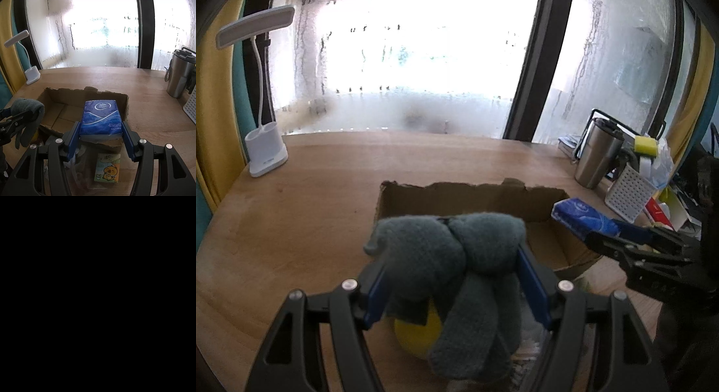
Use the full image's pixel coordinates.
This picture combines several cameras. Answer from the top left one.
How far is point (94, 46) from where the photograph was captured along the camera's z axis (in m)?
0.48

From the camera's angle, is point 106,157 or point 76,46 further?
point 76,46

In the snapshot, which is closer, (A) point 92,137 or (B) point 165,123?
(A) point 92,137

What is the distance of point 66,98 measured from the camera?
28.0cm

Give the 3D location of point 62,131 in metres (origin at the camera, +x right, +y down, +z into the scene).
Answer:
(-0.098, 0.091, 0.235)

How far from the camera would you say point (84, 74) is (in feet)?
1.47

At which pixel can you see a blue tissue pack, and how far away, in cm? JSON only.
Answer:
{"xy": [101, 119], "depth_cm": 11.7}

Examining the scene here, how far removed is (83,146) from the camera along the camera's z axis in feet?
0.65

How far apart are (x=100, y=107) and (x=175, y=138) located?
223mm

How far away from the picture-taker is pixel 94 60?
0.54m

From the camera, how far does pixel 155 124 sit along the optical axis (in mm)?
212

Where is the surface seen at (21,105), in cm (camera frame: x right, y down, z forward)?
(-13.4, 1.2, 12.3)

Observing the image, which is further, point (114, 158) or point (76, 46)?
point (76, 46)

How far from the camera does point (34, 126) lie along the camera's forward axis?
0.450 feet

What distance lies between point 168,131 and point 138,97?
0.492 feet

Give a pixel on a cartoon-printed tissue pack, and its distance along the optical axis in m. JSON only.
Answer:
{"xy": [107, 169], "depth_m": 0.139}

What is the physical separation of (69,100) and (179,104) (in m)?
0.38

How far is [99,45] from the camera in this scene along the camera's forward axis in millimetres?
463

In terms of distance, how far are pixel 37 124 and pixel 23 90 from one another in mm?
467
